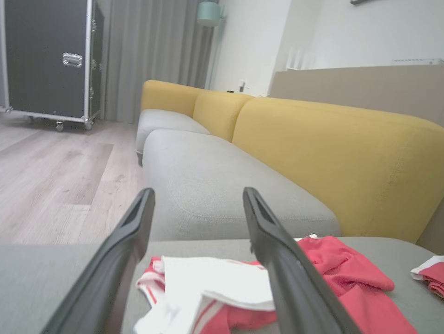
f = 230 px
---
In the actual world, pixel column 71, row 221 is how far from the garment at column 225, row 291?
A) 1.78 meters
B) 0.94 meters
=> B
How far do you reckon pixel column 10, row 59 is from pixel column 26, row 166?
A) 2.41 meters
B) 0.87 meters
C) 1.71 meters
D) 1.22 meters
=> D
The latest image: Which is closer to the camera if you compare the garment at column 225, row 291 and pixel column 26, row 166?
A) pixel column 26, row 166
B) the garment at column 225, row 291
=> B
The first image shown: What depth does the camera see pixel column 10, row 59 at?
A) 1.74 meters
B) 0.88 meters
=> A
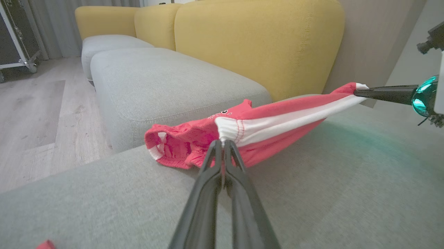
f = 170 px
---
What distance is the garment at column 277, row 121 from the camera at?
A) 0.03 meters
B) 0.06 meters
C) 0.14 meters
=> C
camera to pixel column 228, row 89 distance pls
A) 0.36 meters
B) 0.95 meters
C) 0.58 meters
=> C
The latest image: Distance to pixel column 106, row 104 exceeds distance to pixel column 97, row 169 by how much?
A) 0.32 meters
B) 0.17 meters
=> A
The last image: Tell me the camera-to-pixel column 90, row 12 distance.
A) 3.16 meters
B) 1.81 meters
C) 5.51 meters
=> B
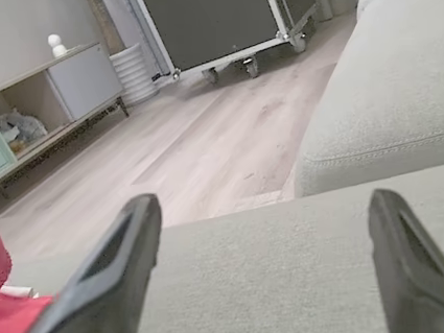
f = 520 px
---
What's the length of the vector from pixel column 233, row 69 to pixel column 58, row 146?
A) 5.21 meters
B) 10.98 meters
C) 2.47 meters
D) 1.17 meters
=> D
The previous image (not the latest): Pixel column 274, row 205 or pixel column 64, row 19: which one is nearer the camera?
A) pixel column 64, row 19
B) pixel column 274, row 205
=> B
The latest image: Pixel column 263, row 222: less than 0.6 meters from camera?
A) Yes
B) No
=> A
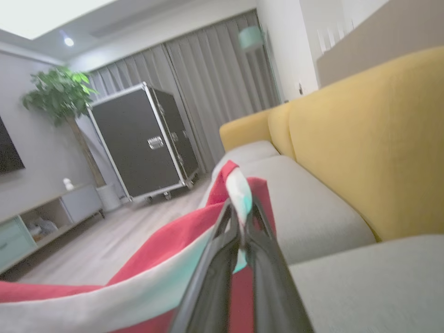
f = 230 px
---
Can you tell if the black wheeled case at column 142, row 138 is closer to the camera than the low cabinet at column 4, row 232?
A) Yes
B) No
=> B
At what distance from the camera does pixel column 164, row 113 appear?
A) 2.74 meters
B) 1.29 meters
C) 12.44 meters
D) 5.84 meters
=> A
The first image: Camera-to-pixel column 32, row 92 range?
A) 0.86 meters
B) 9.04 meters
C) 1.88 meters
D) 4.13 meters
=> C
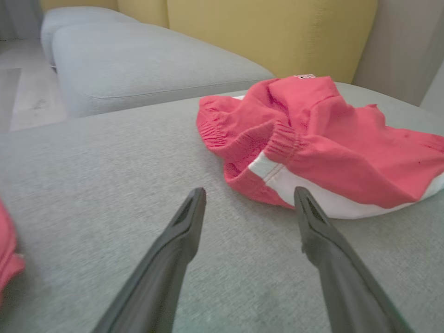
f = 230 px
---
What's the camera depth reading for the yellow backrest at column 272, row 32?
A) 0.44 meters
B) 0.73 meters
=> B
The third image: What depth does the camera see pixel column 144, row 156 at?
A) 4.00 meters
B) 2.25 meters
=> B
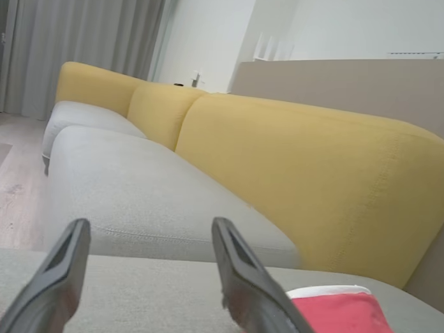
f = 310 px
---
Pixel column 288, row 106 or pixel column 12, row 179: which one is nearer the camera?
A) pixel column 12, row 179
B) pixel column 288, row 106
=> B
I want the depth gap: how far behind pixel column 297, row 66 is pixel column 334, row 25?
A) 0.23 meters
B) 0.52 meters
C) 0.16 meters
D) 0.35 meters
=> A
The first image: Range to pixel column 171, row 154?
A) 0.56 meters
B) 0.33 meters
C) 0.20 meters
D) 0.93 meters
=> D
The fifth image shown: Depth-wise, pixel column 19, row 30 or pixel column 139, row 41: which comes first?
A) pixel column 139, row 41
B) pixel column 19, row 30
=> A
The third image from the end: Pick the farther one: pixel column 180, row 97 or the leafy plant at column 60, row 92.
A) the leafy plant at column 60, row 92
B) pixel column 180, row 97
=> B
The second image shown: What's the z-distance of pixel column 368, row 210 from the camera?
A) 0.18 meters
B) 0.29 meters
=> A
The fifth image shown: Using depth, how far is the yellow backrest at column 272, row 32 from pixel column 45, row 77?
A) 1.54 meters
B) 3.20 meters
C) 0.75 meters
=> A
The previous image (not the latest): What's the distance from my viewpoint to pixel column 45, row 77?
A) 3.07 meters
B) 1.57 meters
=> B
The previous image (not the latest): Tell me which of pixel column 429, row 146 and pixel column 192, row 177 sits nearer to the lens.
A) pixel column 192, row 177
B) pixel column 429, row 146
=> A
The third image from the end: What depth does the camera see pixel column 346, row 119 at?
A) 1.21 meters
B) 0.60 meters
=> B
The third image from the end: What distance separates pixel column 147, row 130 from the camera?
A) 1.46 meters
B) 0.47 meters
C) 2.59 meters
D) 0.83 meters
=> C
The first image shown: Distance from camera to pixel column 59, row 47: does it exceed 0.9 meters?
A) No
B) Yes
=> B
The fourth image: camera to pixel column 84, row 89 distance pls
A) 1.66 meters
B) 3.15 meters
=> B
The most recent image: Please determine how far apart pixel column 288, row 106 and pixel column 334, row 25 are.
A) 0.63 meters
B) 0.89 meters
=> B
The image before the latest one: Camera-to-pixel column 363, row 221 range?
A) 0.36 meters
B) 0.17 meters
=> B
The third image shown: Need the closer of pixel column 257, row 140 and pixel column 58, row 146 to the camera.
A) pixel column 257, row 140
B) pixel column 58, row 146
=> A
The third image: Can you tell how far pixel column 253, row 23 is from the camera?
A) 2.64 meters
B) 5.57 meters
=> A
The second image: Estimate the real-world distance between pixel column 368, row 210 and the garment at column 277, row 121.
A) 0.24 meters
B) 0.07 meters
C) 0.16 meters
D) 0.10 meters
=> C
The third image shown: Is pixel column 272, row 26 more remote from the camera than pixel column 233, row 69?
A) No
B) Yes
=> A
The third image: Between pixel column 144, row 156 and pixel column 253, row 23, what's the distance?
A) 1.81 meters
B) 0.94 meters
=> B
